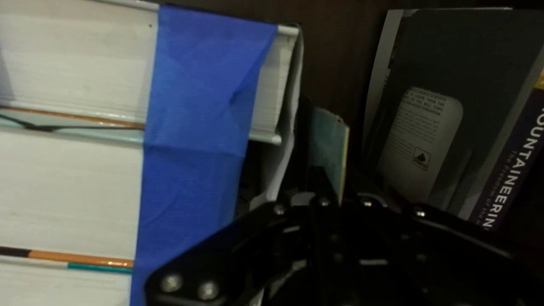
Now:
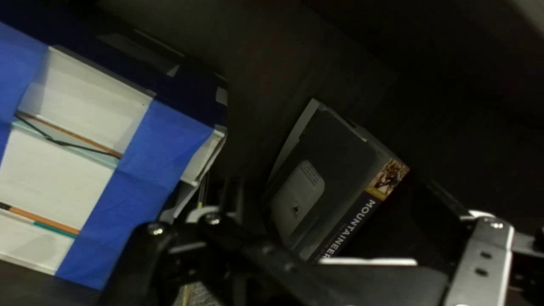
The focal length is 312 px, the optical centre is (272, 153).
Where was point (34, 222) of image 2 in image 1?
[68, 264]
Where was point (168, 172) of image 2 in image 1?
[227, 124]
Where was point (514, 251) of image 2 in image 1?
on the gripper
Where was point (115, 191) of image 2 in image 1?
[158, 183]
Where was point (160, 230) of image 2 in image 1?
on the gripper
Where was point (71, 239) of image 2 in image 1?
[127, 277]
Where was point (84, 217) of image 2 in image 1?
[132, 238]
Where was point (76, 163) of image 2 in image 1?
[86, 156]
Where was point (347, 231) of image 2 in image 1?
[520, 161]
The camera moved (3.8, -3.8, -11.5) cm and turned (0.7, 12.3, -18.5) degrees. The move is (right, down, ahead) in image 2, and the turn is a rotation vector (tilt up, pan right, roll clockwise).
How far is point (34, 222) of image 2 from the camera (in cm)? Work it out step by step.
In image 1: (68, 264)
Lens distortion: small
Without the rotation = (68, 264) rotated by (-0.7, -12.3, 18.5) degrees = (-79, 194)
Shift in x = -79 - 34 = -113 px
Pixels from centre = -79 - 272 = -351 px
Depth = (focal length * move right - pixels from centre * move ahead) / shift = (312 * 3.8 - (-351) * (-11.5)) / (-113) = (1185.6 - 4036.5) / (-113) = -2850.9 / (-113) = 25.2 cm
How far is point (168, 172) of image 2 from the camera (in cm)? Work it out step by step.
In image 1: (227, 124)
Lens distortion: small
Without the rotation = (227, 124) rotated by (-0.7, -12.3, 18.5) degrees = (168, 102)
Shift in y = 102 - 172 = -70 px
Pixels from centre = 102 - 153 = -51 px
Depth = (focal length * move down - pixels from centre * move ahead) / shift = (312 * (-3.8) - (-51) * (-11.5)) / (-70) = (-1185.6 - 586.5) / (-70) = -1772.1 / (-70) = 25.3 cm
